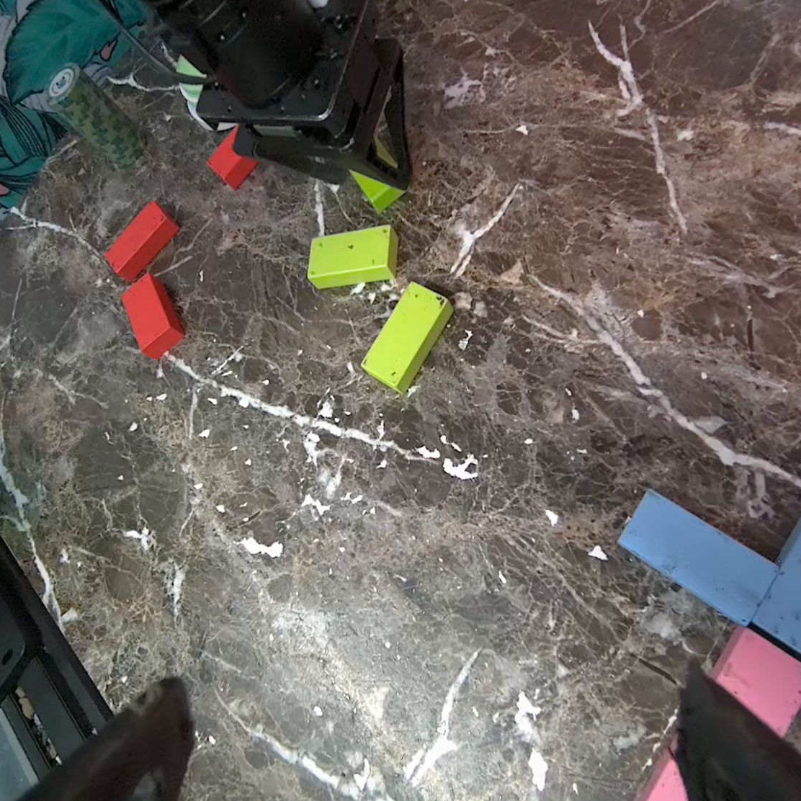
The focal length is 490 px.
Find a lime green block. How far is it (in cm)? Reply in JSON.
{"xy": [419, 317], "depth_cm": 29.8}
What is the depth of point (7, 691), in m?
0.34
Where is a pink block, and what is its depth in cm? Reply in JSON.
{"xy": [761, 674], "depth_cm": 20.3}
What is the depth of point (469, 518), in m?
0.27
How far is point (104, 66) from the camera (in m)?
0.55
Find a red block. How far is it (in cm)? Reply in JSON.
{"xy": [141, 242], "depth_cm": 40.0}
